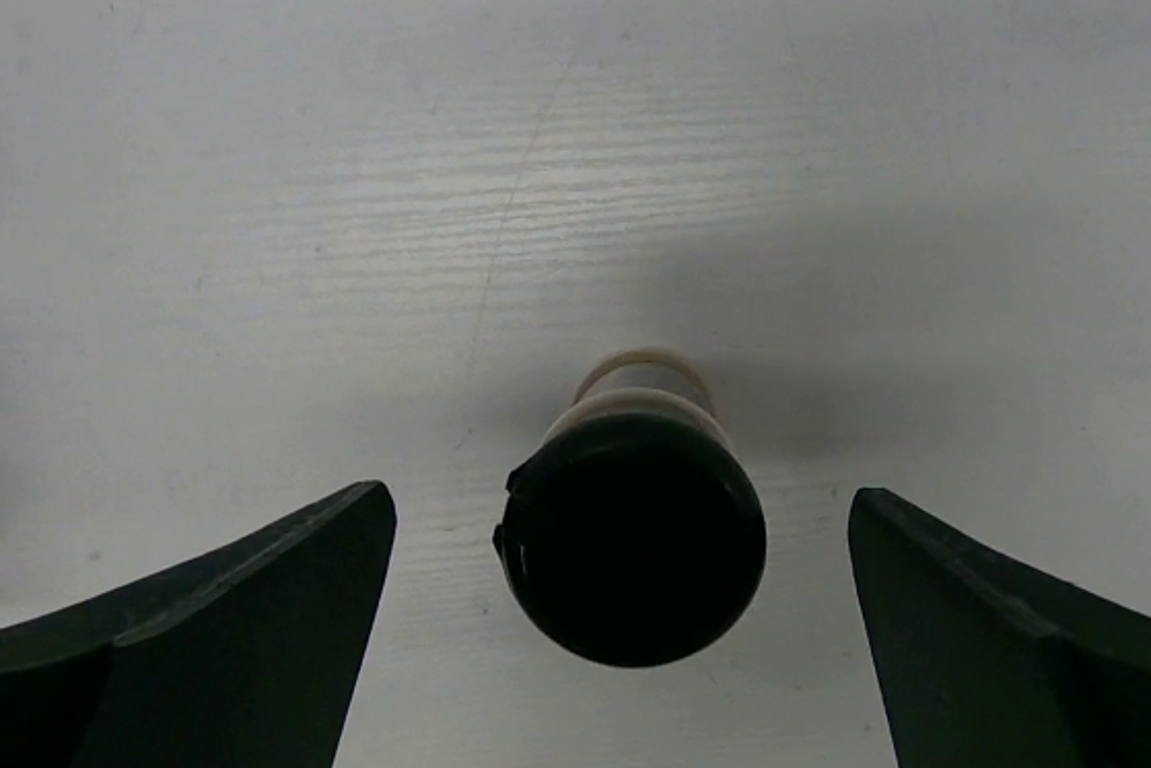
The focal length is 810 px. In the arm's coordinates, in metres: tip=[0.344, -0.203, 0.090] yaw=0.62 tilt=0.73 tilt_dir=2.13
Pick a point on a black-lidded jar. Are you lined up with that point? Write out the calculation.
Black-lidded jar: pixel (629, 540)
Going straight down, the gripper lands at: (620, 502)
Error right in the picture ≈ 0.001 m
Error up in the picture ≈ 0.003 m
Picture right, in the arm's axes = (cos(yaw), sin(yaw)) = (cos(0.62), sin(0.62)) = (0.814, 0.581)
Picture up, in the arm's axes = (-sin(yaw), cos(yaw)) = (-0.581, 0.814)
Move = error right × picture right + error up × picture up = 0.001 × (0.814, 0.581) + 0.003 × (-0.581, 0.814) = (-0.001, 0.003) m
Goal = tip + move = (0.344, -0.203) + (-0.001, 0.003) = (0.343, -0.200) m
Length of the move = √((-0.001)² + 0.003²) = 0.003 m
Lined up (within 0.02 m)? 0.003 < 0.02, so yes
